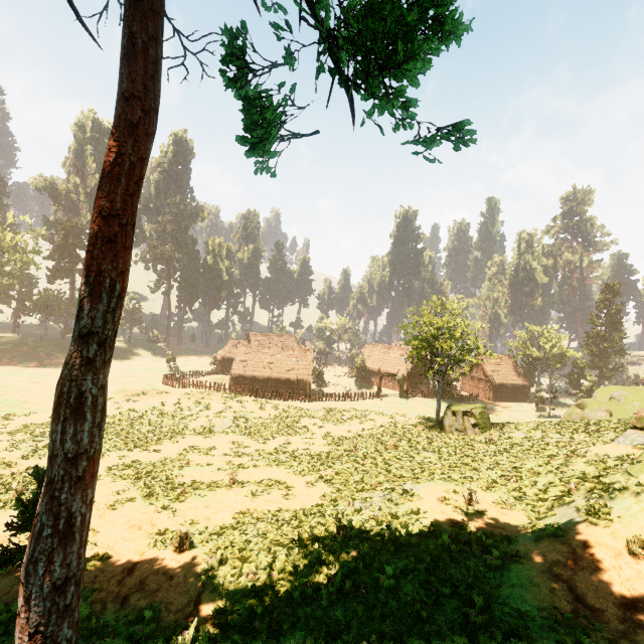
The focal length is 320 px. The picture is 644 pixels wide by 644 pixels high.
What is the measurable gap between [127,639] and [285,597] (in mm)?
3804

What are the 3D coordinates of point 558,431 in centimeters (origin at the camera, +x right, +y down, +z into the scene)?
(1697, 782, 2306)

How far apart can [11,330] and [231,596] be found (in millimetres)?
84893

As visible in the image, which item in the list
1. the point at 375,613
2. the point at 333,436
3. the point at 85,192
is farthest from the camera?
the point at 85,192

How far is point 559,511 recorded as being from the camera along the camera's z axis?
433 inches

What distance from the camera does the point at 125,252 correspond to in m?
4.98

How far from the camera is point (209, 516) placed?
46.3 feet

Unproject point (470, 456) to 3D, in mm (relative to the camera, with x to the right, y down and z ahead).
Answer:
(8614, 7796, 18688)

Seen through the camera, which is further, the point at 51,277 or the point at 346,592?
the point at 51,277

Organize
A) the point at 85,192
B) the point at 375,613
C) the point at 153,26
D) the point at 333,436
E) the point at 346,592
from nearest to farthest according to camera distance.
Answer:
1. the point at 153,26
2. the point at 375,613
3. the point at 346,592
4. the point at 333,436
5. the point at 85,192

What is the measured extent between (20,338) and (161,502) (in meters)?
65.5

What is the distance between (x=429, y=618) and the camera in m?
7.46

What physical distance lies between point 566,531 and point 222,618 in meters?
10.0

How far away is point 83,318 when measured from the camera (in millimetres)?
4754

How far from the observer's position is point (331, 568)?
948cm

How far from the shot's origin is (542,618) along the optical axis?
7.10 metres

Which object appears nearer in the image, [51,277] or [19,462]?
[19,462]

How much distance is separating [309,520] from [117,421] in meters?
22.8

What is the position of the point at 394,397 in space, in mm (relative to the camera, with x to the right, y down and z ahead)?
(10748, 11192, 47438)

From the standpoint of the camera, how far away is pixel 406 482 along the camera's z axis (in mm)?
15844

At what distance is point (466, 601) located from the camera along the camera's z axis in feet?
25.6

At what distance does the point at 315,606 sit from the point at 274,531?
4467 mm

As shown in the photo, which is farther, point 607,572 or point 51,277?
point 51,277
